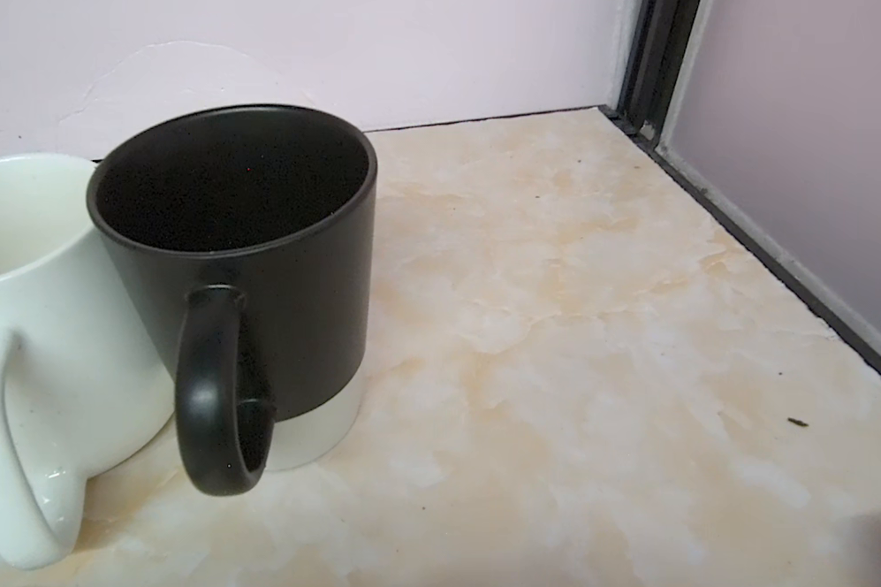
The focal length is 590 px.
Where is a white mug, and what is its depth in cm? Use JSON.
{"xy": [48, 436], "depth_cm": 19.5}
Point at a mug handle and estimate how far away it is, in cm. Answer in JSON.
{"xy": [30, 528], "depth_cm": 16.9}
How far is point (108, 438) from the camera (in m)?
0.21
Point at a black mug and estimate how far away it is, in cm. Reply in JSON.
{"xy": [231, 203], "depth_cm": 22.3}
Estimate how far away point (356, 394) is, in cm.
23.1
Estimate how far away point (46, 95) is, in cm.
42.3
